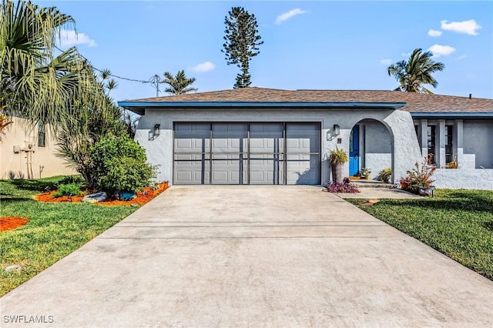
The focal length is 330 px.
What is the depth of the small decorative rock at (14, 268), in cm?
382.0
